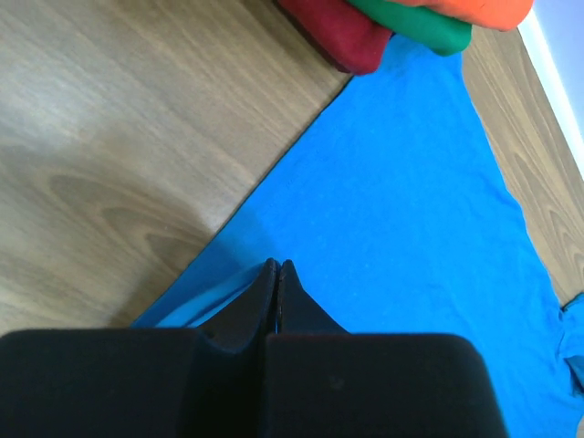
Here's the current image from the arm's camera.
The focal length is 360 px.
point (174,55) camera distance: 17.7 centimetres.
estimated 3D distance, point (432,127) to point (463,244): 10.9 centimetres.
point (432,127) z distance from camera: 27.0 centimetres.
